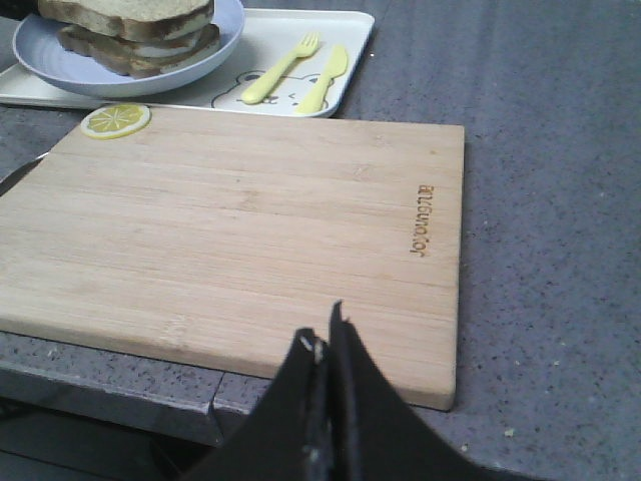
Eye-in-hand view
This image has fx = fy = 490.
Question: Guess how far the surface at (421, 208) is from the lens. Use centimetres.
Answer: ~32.3 cm

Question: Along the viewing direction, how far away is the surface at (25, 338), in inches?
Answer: ~11.2 in

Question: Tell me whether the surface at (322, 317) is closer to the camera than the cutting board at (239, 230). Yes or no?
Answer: yes

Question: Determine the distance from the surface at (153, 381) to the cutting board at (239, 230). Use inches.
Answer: ~4.1 in

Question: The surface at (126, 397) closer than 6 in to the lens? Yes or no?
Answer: no

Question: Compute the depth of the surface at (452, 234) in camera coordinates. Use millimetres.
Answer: ~302 mm

